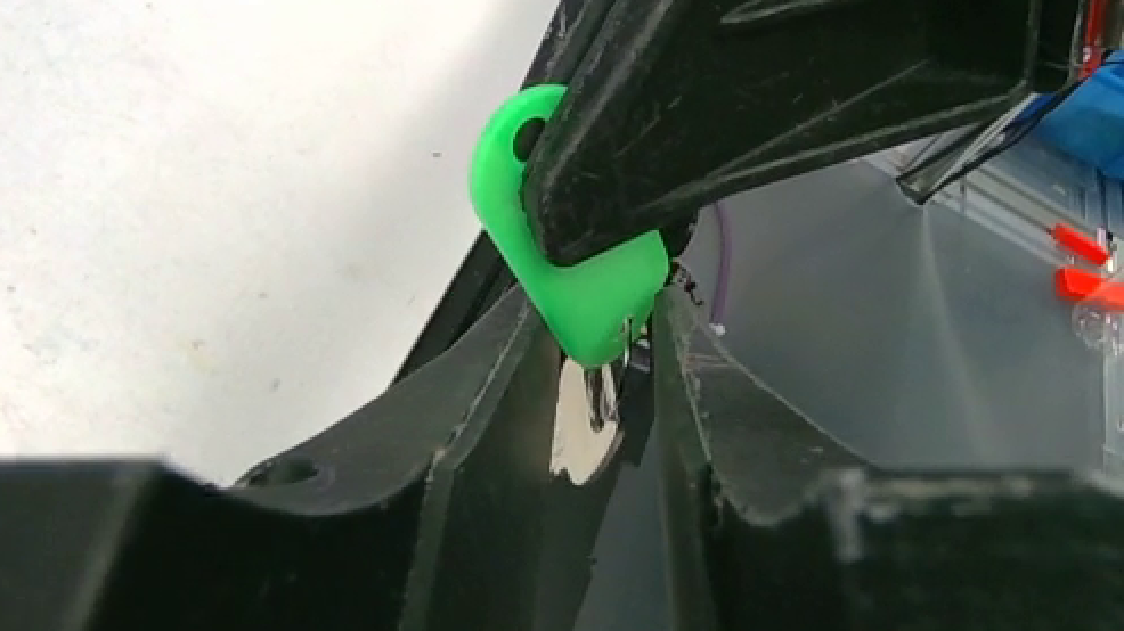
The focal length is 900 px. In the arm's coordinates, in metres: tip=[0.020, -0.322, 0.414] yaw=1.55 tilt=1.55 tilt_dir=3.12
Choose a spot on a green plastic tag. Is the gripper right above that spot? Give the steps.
Green plastic tag: pixel (593, 301)
Going straight down, the gripper lands at: (601, 299)
Offset right in the image ≈ -0.007 m
Offset up in the image ≈ -0.011 m
Image right, in the arm's axes = (cos(yaw), sin(yaw)) = (cos(1.55), sin(1.55)) = (0.021, 1.000)
Image up, in the arm's axes = (-sin(yaw), cos(yaw)) = (-1.000, 0.021)
Move = offset right × image right + offset up × image up = -0.007 × (0.021, 1.000) + (-0.011) × (-1.000, 0.021) = (0.011, -0.007) m
Target = tip + move = (0.020, -0.322) + (0.011, -0.007) = (0.031, -0.329) m
Distance to move = √(0.011² + (-0.007)²) = 0.013 m
Lined up (within 0.02 m)? 0.013 < 0.02, so yes
